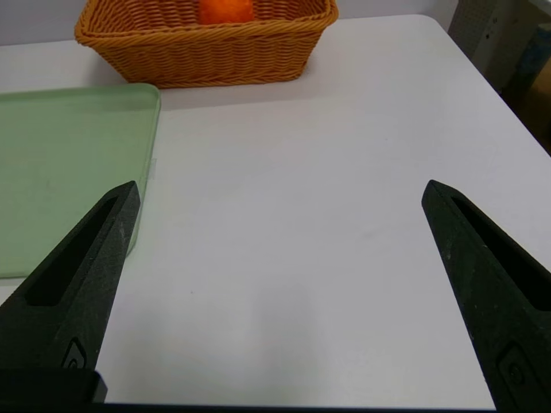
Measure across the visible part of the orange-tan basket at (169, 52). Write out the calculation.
True span ≈ 25.6 cm
Edges: (81, 44), (315, 44)
Span in pixels = 315 − 81 = 234 px
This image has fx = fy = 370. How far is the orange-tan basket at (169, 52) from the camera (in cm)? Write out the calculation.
Distance = focal length × true span / span in pixels = 370 × 25.6 / 234 = 40.5 cm
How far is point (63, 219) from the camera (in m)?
0.346
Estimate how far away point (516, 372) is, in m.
0.073
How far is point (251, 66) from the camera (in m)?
0.446
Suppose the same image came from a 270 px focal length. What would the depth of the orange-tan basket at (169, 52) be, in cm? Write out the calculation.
Distance = focal length × true span / span in pixels = 270 × 25.6 / 234 = 29.5 cm
